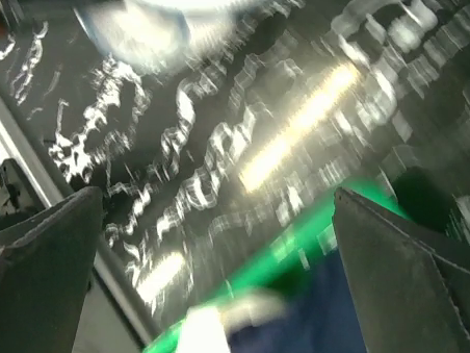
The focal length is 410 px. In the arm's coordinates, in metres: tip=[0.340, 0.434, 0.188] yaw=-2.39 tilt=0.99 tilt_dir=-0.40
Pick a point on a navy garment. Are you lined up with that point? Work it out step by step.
Navy garment: at (311, 348)
Where the gripper would land if lowered vertically: (341, 170)
Error right in the image ≈ 0.003 m
Error up in the image ≈ -0.097 m
Image right, in the arm's axes = (cos(yaw), sin(yaw)) = (cos(-2.39), sin(-2.39)) = (-0.731, -0.683)
Image up, in the arm's axes = (-sin(yaw), cos(yaw)) = (0.683, -0.731)
Move = error right × image right + error up × image up = 0.003 × (-0.731, -0.683) + (-0.097) × (0.683, -0.731) = (-0.068, 0.069) m
Goal = tip + move = (0.340, 0.434) + (-0.068, 0.069) = (0.272, 0.503) m
Distance to move = √((-0.068)² + 0.069²) = 0.097 m
Lined up (within 0.02 m)? 0.097 ≥ 0.02, so no
